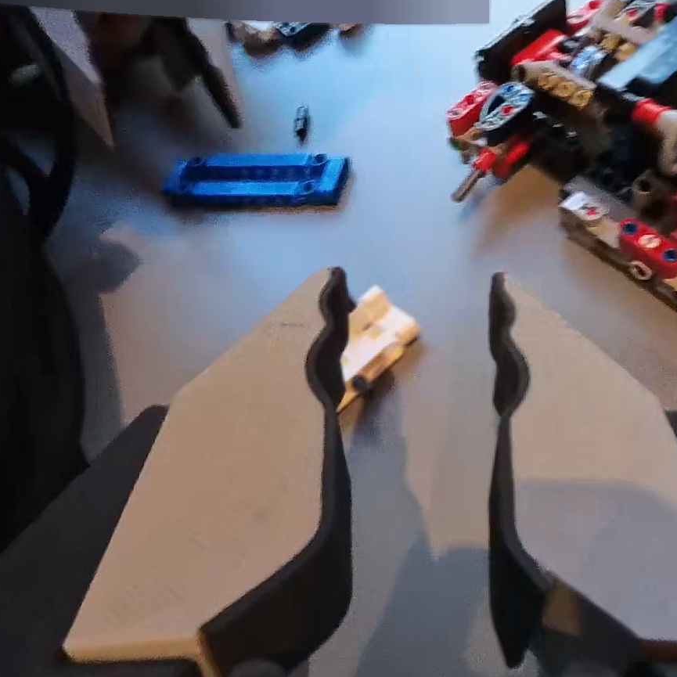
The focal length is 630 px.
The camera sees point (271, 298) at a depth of 25.6 cm.
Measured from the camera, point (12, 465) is 24.7 cm away.
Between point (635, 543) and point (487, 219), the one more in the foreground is point (635, 543).
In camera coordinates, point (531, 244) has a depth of 22.3 cm.
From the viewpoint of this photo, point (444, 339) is 21.7 cm away.
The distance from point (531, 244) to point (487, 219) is 2.2 cm.
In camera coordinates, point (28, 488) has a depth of 24.8 cm.
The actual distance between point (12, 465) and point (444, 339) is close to 16.3 cm.
